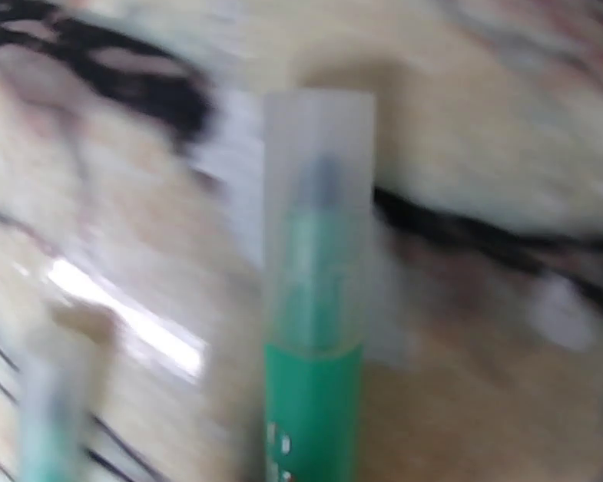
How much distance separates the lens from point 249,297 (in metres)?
0.086

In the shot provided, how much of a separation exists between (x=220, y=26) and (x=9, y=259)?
0.193 ft

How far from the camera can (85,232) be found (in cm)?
8.6

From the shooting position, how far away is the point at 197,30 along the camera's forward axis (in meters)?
0.077

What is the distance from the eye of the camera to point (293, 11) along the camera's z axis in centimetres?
7.5

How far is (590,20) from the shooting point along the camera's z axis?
0.071 m

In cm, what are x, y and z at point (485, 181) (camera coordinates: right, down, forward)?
(2.9, -1.0, 7.9)

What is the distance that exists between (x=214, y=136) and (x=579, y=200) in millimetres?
62

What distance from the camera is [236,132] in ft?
0.263

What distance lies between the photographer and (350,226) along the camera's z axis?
0.073m

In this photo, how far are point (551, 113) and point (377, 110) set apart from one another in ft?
0.096

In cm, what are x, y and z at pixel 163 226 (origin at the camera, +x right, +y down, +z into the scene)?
(-2.3, -0.2, 8.4)

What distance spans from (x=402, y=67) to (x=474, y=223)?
0.090ft

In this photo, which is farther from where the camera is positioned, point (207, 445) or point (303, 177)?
point (207, 445)

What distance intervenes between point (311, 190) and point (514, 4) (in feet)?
0.151

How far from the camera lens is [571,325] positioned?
0.271 ft

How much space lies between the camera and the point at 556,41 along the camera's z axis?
0.073m

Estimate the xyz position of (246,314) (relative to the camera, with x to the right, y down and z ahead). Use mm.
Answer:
(-9, 12, 86)

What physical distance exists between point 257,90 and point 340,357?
4.3 cm
